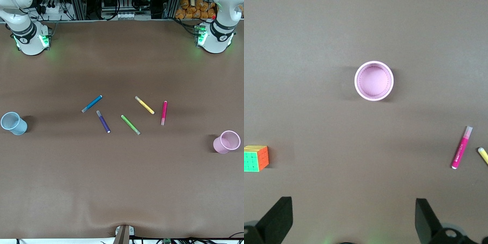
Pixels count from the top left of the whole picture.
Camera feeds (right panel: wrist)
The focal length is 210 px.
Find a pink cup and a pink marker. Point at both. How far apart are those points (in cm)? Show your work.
Pink cup: pixel (373, 81), depth ≈ 57.2 cm
Pink marker: pixel (461, 147), depth ≈ 60.7 cm
Offset across the image ≈ 31.4 cm
Depth offset = 60.7 - 57.2 = 3.5 cm
Straight-line distance = √(offset across the image² + depth offset²) = √(31.4² + 3.5²) = 31.6 cm
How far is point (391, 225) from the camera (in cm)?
68.4
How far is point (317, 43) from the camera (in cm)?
55.8
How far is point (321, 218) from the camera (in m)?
0.686
